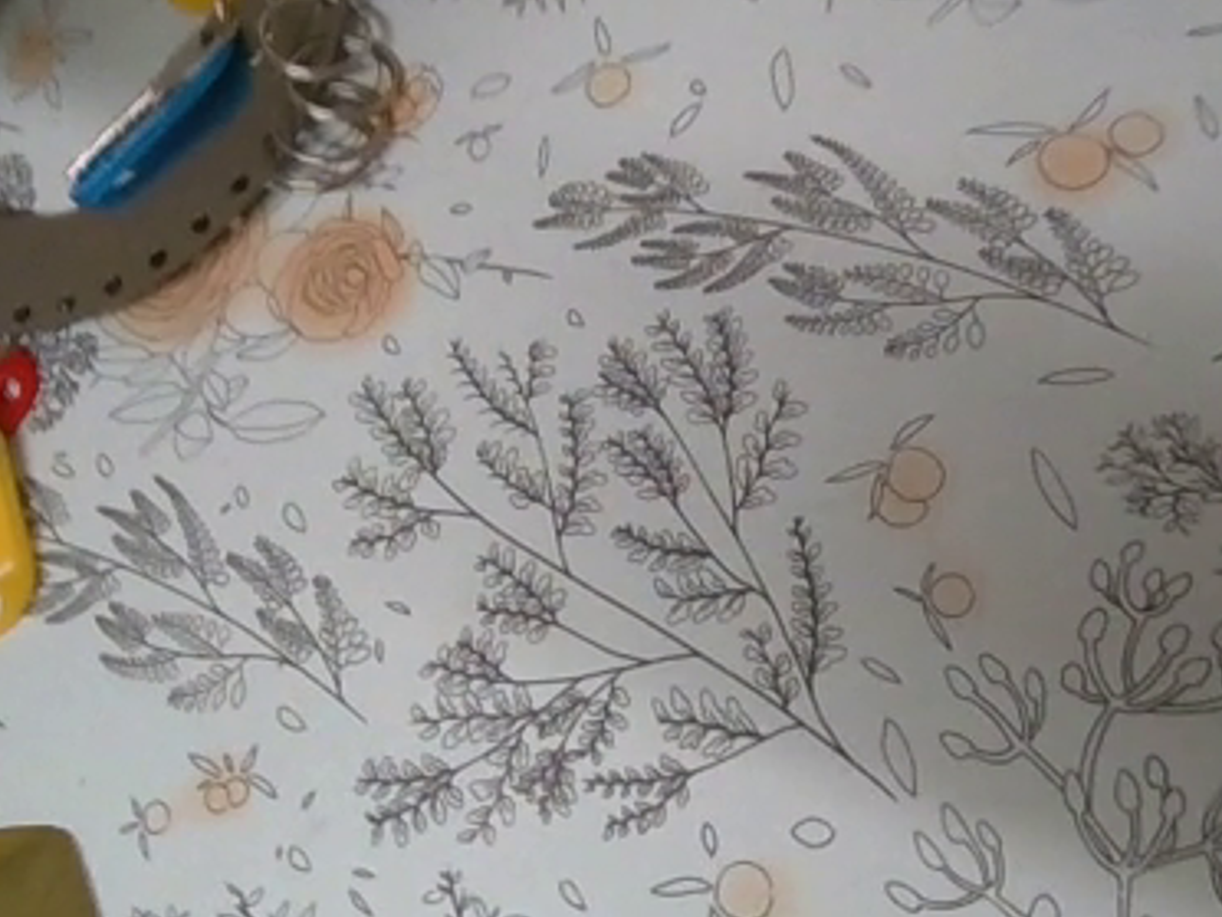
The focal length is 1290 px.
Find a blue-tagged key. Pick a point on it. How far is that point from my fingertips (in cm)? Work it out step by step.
Where the fingertips would meet: at (699, 879), depth ≈ 9.3 cm
Blue-tagged key: at (202, 80), depth ≈ 26.8 cm
Forward = object depth - fingertip depth = 26.8 - 9.3 = 17.5 cm
Right of the fingertips ≈ -10.2 cm
Down from the fingertips ≈ -10.1 cm
Total distance = √(forward² + right² + down²) = √(17.5² + (-10.2)² + (-10.1)²) = 22.6 cm
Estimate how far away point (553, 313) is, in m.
0.237
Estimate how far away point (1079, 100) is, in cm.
22.0
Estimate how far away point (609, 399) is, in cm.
22.8
